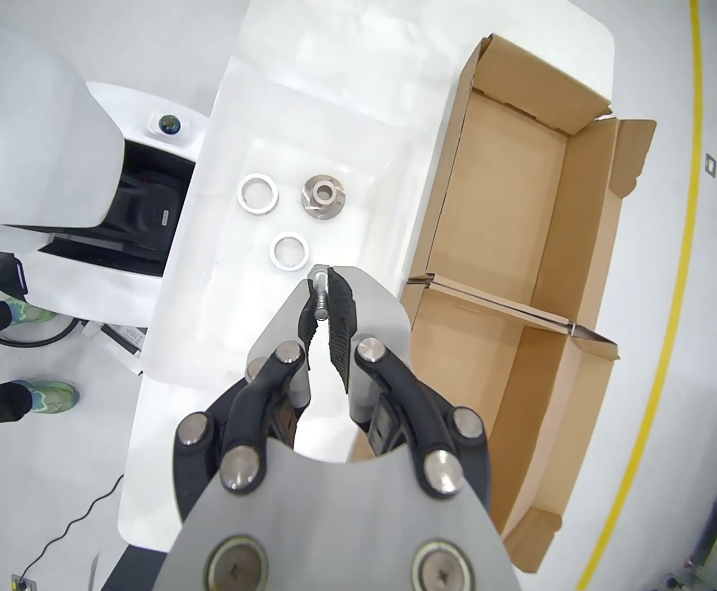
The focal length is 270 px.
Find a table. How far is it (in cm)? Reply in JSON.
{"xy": [347, 73], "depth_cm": 35.3}
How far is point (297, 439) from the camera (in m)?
0.35
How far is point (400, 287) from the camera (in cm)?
36.9
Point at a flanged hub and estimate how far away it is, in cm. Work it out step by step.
Position in the image: (322, 196)
Edges: (303, 186), (342, 208)
Size in pixels = √((342 − 303)² + (208 − 186)²) = 45 px
True size ≈ 5.5 cm
Distance from the camera = focal length × true size / size in pixels = 270 × 5.5 / 45 = 33.0 cm
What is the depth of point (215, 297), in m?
0.34
